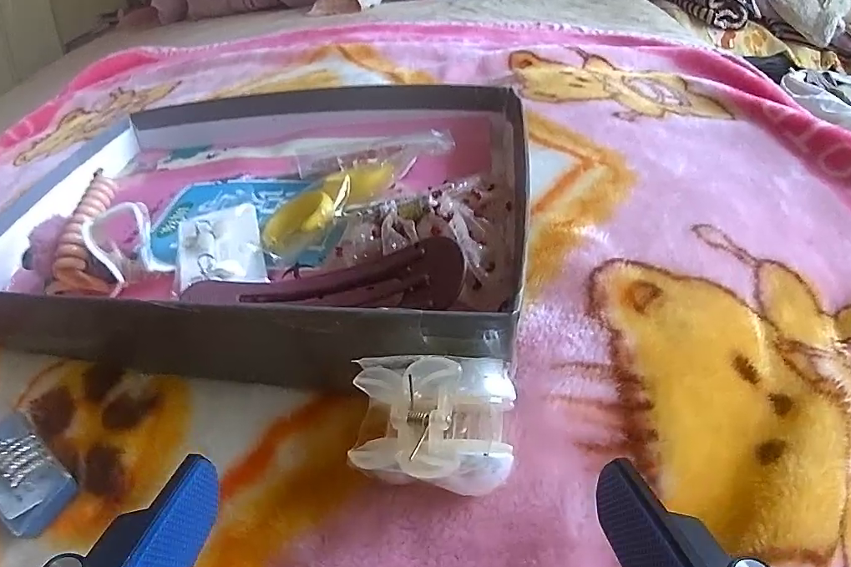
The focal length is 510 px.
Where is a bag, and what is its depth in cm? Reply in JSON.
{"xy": [433, 434], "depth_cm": 13.2}
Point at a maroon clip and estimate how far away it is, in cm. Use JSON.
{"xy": [379, 280], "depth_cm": 18.1}
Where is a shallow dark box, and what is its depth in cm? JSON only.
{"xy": [212, 346], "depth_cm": 16.8}
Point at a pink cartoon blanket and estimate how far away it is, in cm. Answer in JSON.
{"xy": [705, 296], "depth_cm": 19.3}
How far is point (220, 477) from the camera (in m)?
0.16
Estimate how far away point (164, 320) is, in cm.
16.2
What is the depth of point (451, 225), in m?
0.19
